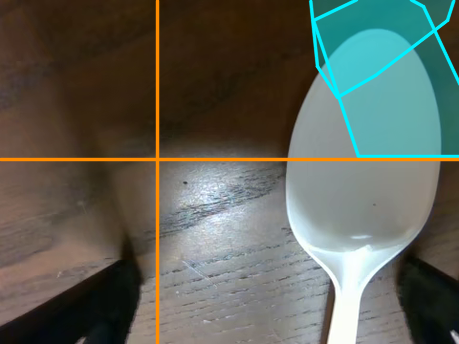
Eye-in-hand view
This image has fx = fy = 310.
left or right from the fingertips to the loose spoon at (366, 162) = Right
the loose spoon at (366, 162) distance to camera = 7.7 cm
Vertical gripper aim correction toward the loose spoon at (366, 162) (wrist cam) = Up
